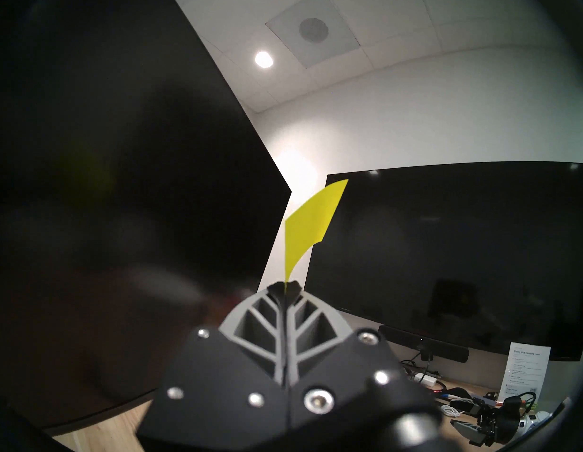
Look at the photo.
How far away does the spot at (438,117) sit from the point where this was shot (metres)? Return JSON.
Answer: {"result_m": 1.471}
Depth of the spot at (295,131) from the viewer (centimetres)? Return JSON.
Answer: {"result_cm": 242.8}
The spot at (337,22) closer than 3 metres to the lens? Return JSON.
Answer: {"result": true}
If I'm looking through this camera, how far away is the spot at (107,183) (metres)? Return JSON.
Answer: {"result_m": 0.137}
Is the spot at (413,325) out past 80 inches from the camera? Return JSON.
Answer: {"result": false}
